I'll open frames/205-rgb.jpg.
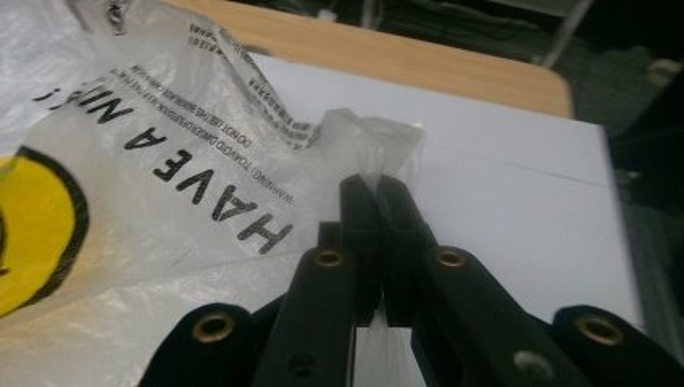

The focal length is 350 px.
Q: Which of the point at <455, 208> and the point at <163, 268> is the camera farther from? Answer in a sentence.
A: As for the point at <455, 208> and the point at <163, 268>, the farther away is the point at <455, 208>.
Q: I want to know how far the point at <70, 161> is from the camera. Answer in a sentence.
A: From the viewpoint of this photo, the point at <70, 161> is 6.6 inches away.
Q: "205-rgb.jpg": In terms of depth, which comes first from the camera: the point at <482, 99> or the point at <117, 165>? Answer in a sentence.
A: The nearer to the camera, of the point at <482, 99> and the point at <117, 165>, is the point at <117, 165>.
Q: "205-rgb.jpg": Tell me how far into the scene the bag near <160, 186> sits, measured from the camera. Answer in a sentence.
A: Judging by eye, the bag near <160, 186> is 6.6 inches from the camera.
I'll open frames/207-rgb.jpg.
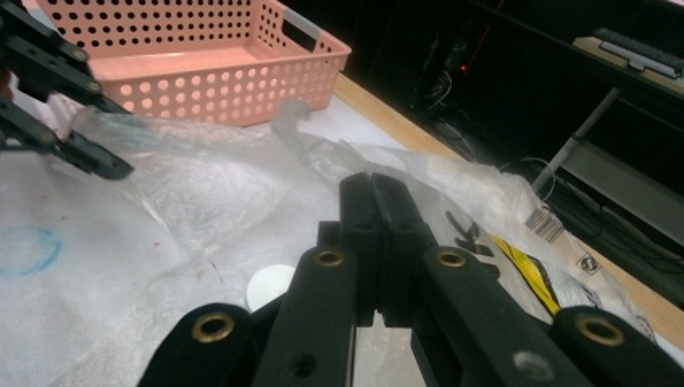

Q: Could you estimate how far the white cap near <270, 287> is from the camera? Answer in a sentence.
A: The photo places the white cap near <270, 287> at a depth of 10.2 inches.
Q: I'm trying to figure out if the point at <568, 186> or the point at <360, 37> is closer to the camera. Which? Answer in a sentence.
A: Between the point at <568, 186> and the point at <360, 37>, the one more in the foreground is the point at <360, 37>.
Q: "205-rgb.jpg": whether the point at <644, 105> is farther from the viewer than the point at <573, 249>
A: yes
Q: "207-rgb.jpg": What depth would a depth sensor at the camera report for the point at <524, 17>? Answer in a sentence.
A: The distance from the camera to the point at <524, 17> is 66.8 inches.
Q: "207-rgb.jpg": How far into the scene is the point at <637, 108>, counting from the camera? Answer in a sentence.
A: The point at <637, 108> sits 48.3 inches from the camera.
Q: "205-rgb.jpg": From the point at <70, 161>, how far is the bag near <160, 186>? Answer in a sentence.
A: The 3D distance between the point at <70, 161> and the bag near <160, 186> comes to 1.8 inches.
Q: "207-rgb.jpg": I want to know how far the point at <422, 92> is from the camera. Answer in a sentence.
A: The depth of the point at <422, 92> is 71.8 inches.
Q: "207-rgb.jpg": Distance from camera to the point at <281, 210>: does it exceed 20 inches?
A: no
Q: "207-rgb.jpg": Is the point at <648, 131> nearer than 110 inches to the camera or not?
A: yes
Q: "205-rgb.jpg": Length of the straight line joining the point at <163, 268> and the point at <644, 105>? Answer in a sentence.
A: From the point at <163, 268> to the point at <644, 105> it is 70.2 inches.
